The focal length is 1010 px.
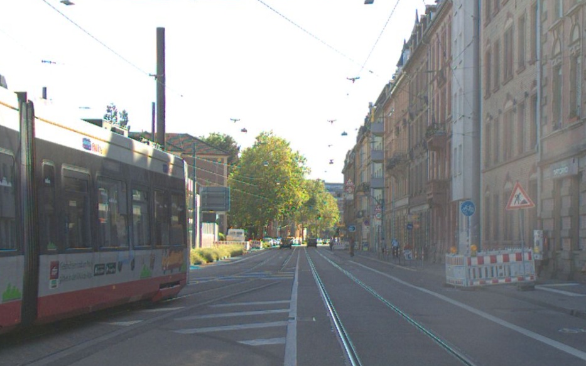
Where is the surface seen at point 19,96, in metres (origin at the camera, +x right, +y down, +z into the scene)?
(-3.60, -1.08, 13.71)

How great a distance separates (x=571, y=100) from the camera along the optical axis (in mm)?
32948

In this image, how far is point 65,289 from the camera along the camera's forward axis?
15341mm

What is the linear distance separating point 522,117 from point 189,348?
2964 cm

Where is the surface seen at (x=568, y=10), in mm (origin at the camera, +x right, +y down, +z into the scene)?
(9044, -5399, 33185)

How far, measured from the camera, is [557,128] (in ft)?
113

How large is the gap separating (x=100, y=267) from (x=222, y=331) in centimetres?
251

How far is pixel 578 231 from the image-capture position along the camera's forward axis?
32745mm

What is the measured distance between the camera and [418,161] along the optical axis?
75782 mm

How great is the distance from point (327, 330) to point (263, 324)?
4.81 ft

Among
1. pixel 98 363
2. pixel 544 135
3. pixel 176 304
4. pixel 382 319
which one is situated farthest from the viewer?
pixel 544 135

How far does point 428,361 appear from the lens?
40.7ft

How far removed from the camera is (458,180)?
173ft

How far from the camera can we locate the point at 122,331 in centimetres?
1587

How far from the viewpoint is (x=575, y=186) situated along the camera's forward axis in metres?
32.8

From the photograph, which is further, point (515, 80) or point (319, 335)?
point (515, 80)

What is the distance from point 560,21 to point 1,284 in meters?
25.9

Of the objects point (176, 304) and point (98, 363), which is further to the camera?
point (176, 304)

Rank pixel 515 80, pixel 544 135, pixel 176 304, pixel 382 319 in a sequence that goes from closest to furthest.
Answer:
pixel 382 319 < pixel 176 304 < pixel 544 135 < pixel 515 80

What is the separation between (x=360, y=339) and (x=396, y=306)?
7.53 m

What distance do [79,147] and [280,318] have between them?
5.06m

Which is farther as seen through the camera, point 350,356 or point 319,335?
point 319,335

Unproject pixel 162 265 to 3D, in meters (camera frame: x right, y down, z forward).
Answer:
(-2.77, 1.69, 21.77)
